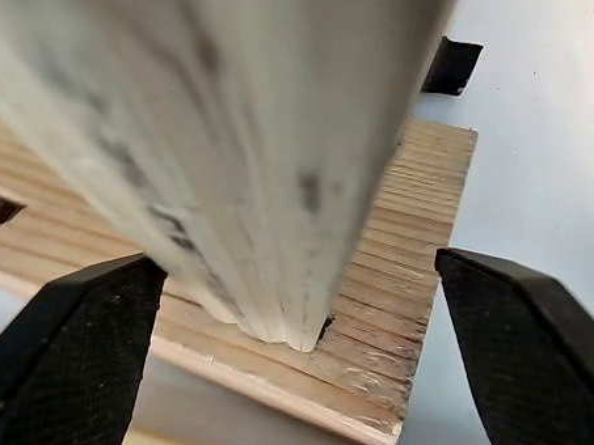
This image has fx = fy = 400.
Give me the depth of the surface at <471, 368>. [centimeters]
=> about 8.2 centimeters
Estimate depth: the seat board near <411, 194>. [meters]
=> about 0.154 meters
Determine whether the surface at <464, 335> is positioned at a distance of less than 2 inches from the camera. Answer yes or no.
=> no
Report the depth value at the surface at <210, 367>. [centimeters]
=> about 12.3 centimeters
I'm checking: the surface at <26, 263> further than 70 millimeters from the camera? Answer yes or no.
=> yes
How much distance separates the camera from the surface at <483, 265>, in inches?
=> about 3.2 inches
